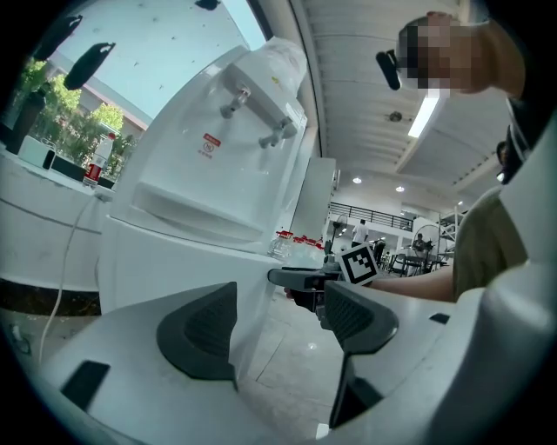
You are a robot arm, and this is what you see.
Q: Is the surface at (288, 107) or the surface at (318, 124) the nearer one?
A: The surface at (288, 107) is in front.
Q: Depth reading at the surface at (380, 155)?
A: 8 ft.
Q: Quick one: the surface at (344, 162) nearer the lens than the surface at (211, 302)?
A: nope
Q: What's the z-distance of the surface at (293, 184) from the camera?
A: Looks like 6 ft.
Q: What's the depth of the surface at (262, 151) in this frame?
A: It's roughly 1 ft from the lens.
